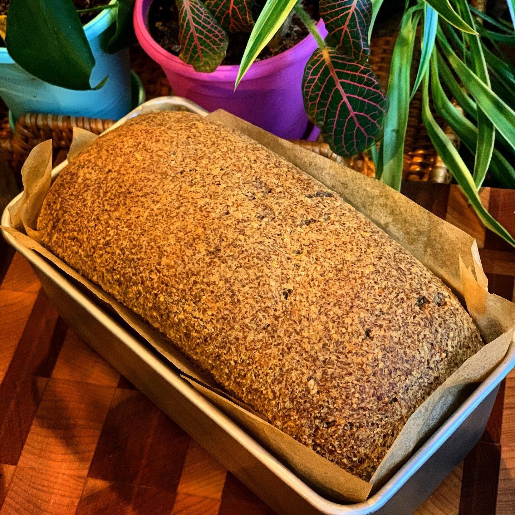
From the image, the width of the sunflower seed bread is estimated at 0.121 m.
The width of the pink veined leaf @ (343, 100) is 0.047 m.
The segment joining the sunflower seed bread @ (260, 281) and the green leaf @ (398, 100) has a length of 0.180 m.
